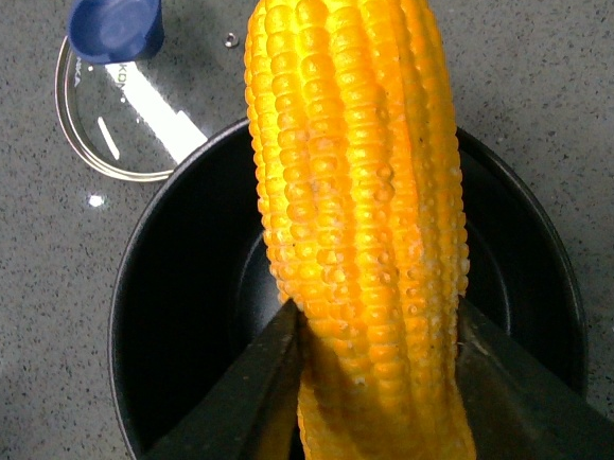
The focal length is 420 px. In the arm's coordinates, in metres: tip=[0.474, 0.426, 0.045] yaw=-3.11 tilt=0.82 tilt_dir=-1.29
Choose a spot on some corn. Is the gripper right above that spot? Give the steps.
Corn: at (348, 93)
Going straight down, the gripper lands at: (364, 305)
Offset right in the picture ≈ 0.001 m
Offset up in the picture ≈ 0.041 m
Picture right, in the arm's axes = (cos(yaw), sin(yaw)) = (cos(-3.11), sin(-3.11)) = (-1.000, -0.032)
Picture up, in the arm's axes = (-sin(yaw), cos(yaw)) = (0.032, -1.000)
Move = offset right × picture right + offset up × picture up = 0.001 × (-1.000, -0.032) + 0.041 × (0.032, -1.000) = (0.000, -0.041) m
Target = tip + move = (0.474, 0.426) + (0.000, -0.041) = (0.474, 0.385) m
Length of the move = √(0.000² + (-0.041)²) = 0.041 m
Lined up (within 0.02 m)? 0.041 ≥ 0.02, so no
